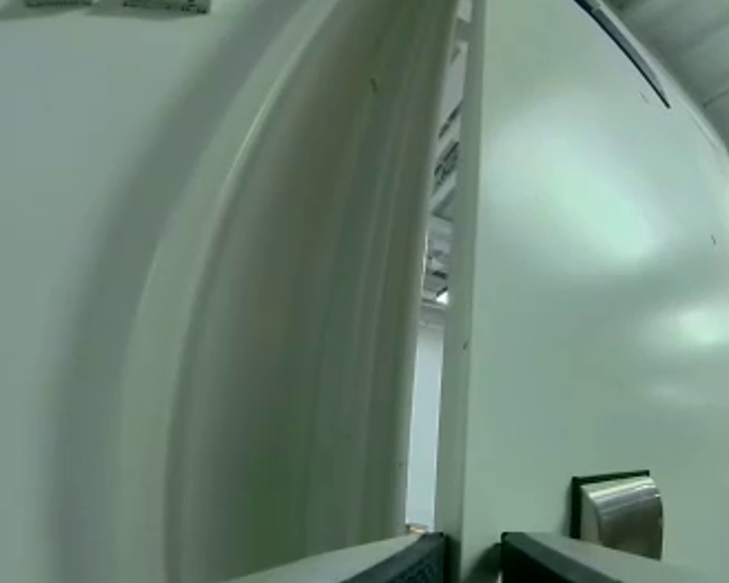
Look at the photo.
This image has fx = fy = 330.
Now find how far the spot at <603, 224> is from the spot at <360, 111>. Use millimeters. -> About 164 mm.
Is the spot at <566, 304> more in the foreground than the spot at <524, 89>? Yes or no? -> Yes.
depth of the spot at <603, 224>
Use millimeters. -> 162 mm, roughly.
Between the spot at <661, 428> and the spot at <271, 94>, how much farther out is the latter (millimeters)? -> It's 80 mm farther away.
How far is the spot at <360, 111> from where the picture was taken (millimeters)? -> 217 mm.
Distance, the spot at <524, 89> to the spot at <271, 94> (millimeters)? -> Around 148 mm, point to point.
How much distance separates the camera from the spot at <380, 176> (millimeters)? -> Roughly 191 mm.
